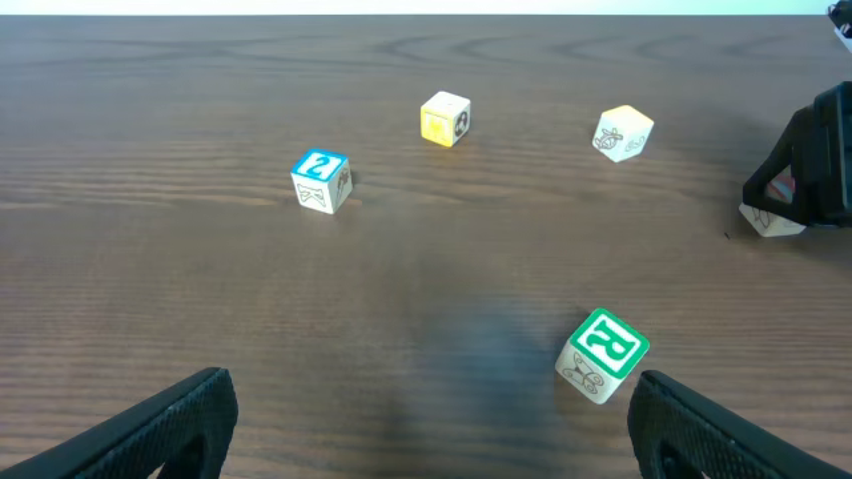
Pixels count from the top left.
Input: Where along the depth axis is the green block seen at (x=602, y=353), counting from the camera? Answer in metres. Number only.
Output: 0.20
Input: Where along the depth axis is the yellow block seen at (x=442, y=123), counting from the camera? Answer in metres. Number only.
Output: 0.34
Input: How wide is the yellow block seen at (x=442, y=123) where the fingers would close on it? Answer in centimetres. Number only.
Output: 4
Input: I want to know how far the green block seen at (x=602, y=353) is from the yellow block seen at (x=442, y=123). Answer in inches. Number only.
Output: 8
